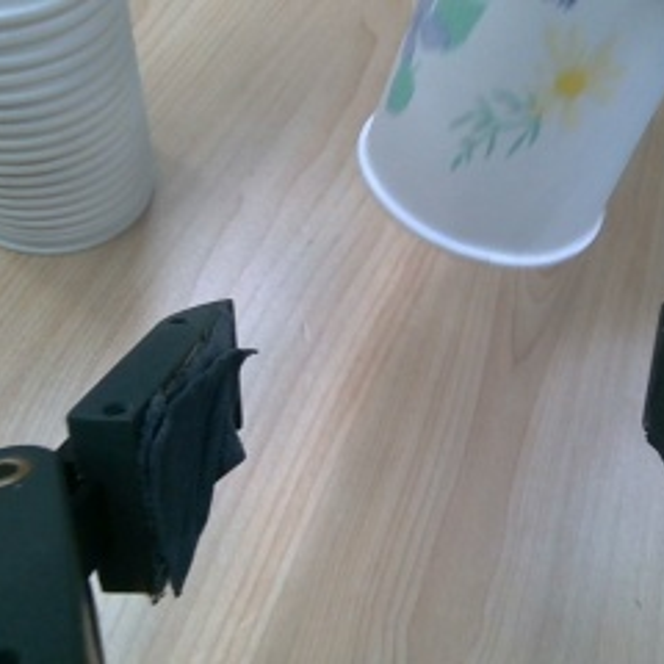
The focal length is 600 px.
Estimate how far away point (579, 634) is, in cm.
19.5
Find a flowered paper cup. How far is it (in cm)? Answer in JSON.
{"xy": [529, 81], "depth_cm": 11.6}
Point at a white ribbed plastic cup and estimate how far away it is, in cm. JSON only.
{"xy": [4, 76], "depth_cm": 15.1}
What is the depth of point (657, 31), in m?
0.111
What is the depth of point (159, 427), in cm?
6.5
